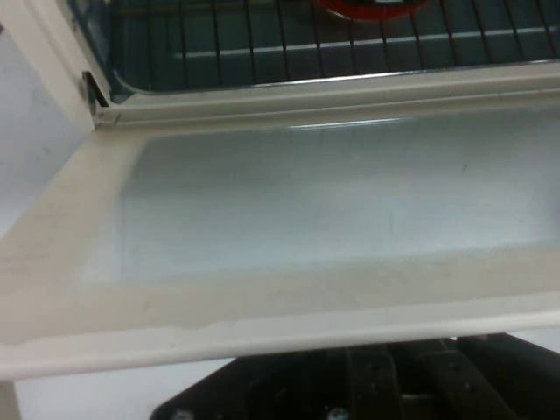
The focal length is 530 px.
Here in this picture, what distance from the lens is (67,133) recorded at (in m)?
0.392

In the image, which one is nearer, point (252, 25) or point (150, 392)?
point (150, 392)

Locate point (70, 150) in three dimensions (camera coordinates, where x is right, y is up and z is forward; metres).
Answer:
(-0.152, 0.042, 0.387)

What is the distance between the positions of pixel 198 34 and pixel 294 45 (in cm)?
7.1

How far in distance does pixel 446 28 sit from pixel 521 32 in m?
0.056

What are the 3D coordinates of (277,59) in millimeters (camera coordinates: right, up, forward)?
(-2, 110, 386)

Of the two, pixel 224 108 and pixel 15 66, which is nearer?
pixel 224 108

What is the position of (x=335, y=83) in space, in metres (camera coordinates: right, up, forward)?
(0.036, 0.082, 0.344)

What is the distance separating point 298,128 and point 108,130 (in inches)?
4.97

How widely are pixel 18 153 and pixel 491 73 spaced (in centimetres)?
33.5

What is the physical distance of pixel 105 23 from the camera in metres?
0.338

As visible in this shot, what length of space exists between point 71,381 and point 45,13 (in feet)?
0.698

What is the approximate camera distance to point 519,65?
0.355 meters

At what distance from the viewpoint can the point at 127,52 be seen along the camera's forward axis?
361 millimetres

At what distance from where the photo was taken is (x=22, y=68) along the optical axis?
0.414 meters

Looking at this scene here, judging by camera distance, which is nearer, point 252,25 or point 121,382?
point 121,382

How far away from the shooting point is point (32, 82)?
1.342 feet

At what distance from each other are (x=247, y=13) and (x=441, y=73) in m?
0.149

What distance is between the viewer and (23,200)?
37.3 cm

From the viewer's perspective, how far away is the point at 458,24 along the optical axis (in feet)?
1.302

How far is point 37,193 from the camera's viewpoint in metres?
0.374
